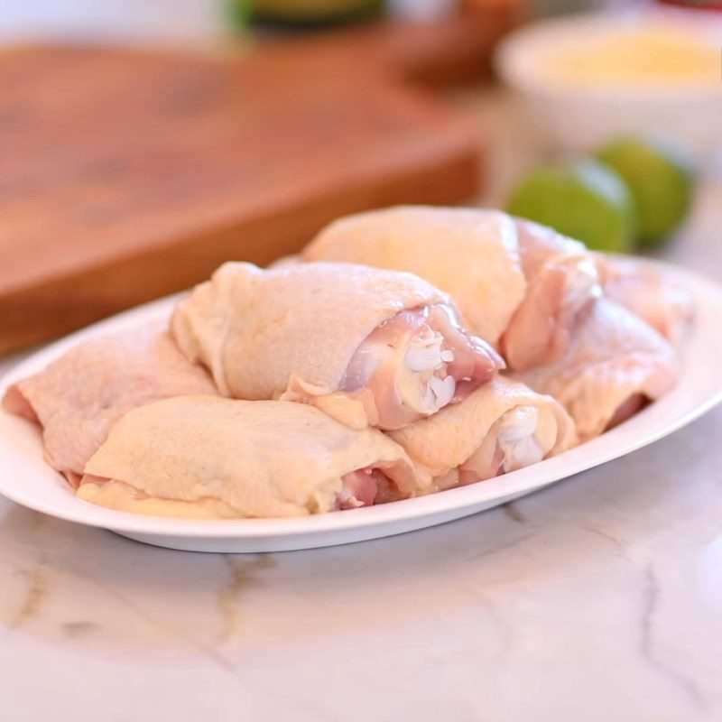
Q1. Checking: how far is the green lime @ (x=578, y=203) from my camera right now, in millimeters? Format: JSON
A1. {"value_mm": 844}

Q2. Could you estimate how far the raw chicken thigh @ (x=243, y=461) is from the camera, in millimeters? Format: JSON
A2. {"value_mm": 626}

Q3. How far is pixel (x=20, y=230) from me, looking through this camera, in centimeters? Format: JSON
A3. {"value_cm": 89}

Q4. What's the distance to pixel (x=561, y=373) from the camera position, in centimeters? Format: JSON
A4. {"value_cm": 70}

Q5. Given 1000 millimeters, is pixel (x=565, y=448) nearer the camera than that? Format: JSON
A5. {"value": true}

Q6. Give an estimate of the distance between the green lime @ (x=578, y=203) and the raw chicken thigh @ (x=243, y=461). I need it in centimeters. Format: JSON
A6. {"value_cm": 28}

